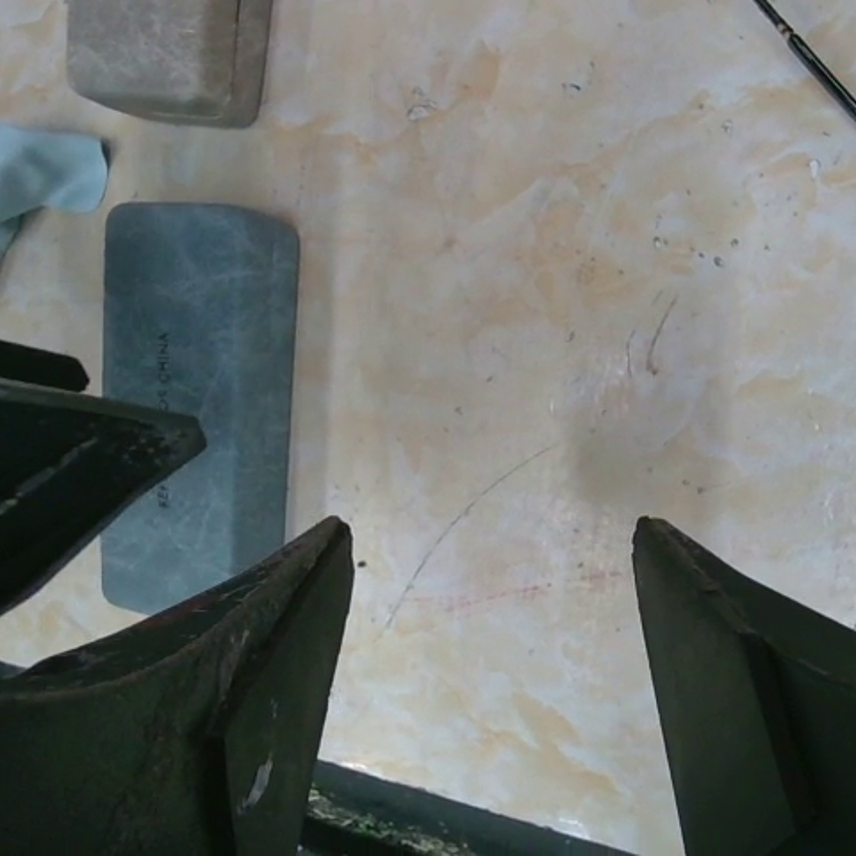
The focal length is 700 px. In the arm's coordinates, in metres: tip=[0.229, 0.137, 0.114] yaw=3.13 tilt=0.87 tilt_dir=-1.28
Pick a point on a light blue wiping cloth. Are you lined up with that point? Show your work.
Light blue wiping cloth: at (4, 170)
Spot straight below the gripper: (594, 477)
Error right in the picture: about -0.250 m
Error up in the picture: about 0.122 m
Picture right, in the arm's axes = (cos(yaw), sin(yaw)) = (cos(3.13), sin(3.13)) = (-1.000, 0.012)
Picture up, in the arm's axes = (-sin(yaw), cos(yaw)) = (-0.012, -1.000)
Move = error right * picture right + error up * picture up = -0.250 * (-1.000, 0.012) + 0.122 * (-0.012, -1.000) = (0.249, -0.125) m
Target = tip + move = (0.229, 0.137) + (0.249, -0.125) = (0.478, 0.012) m
Distance to move = sqrt(0.249^2 + (-0.125)^2) = 0.279 m
Lined up (within 0.02 m)? 0.279 >= 0.02, so no
